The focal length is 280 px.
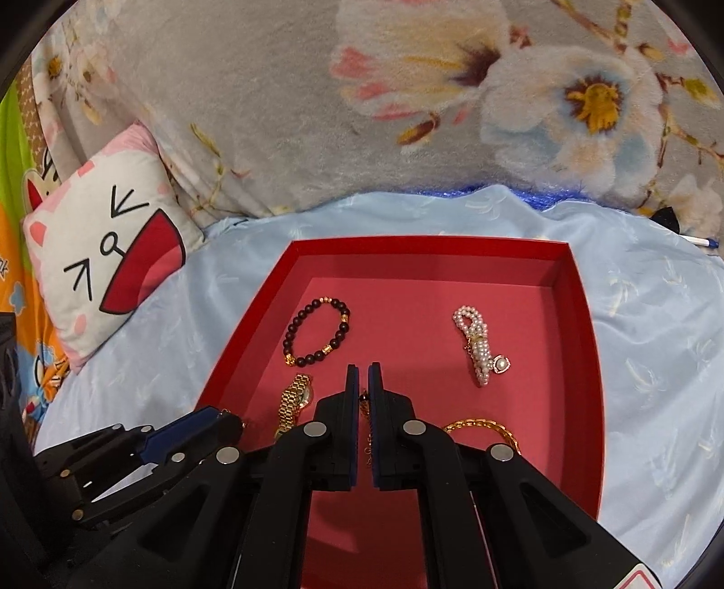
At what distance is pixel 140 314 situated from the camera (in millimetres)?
341

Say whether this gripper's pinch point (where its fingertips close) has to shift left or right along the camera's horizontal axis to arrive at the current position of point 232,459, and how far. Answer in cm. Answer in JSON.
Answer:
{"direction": "left", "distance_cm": 3.8}

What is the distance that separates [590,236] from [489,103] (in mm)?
159

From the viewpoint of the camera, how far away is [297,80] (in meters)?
0.221

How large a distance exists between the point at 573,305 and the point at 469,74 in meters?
0.218

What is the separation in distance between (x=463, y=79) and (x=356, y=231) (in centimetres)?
20.0

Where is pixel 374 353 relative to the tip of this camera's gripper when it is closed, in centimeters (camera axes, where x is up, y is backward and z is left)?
(0.0, -8.2, -0.7)

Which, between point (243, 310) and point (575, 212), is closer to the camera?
point (575, 212)

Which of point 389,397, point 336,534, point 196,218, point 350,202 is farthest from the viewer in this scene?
point 196,218

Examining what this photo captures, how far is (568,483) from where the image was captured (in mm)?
103

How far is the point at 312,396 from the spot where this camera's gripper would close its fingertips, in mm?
85

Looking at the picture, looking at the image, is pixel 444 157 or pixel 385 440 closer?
pixel 385 440

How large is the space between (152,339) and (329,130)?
1.143ft

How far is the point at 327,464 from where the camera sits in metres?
0.068

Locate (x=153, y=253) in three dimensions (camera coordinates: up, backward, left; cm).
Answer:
(8.1, -34.5, 33.2)

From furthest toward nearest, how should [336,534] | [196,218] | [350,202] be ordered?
[196,218], [350,202], [336,534]

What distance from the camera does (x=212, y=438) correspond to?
11.5 cm

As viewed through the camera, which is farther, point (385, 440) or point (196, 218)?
point (196, 218)

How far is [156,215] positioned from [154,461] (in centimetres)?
40.1

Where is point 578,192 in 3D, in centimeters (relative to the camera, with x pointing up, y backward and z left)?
(13.0, -23.5, -24.8)

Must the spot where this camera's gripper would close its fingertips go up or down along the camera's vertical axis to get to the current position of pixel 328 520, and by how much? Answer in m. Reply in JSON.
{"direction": "down", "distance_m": 0.102}

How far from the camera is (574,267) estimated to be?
15.3 centimetres

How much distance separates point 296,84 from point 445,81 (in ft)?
0.510

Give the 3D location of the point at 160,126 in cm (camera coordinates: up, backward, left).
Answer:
(29.2, -29.6, 33.3)

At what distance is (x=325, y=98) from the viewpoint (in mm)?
238

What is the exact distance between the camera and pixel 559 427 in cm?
13.5

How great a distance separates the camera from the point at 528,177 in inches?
10.00
